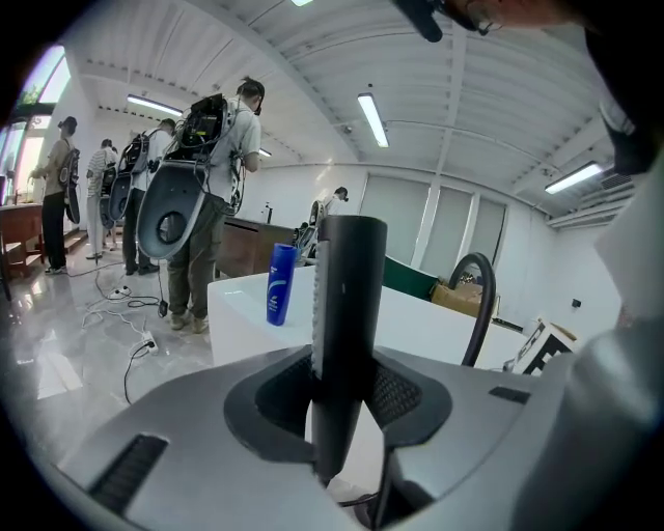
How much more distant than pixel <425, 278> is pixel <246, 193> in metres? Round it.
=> 2.7
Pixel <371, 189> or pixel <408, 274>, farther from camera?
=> pixel <371, 189>
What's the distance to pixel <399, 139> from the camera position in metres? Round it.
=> 2.4
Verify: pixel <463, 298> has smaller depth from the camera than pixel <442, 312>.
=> nope
